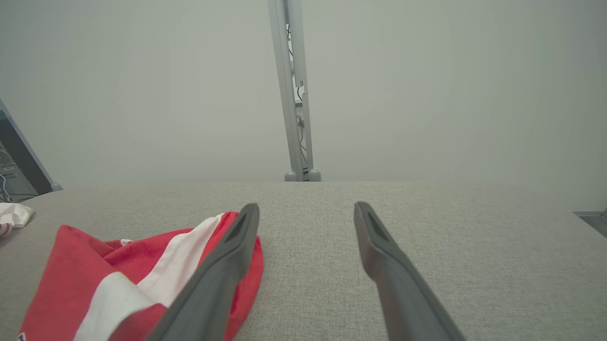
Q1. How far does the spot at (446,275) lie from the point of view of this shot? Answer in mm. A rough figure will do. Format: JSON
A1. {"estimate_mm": 218}

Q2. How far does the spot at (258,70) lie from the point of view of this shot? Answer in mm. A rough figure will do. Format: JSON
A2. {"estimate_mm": 600}

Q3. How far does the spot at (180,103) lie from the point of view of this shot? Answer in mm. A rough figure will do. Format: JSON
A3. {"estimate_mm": 662}

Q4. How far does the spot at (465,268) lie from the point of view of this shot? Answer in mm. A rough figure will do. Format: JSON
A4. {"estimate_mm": 224}

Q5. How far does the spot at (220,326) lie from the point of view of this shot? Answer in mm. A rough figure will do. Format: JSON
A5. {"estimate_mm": 66}

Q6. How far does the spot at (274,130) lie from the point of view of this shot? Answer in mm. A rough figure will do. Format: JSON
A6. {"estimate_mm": 675}

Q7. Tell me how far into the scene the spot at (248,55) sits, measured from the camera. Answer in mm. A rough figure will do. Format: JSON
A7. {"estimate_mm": 585}

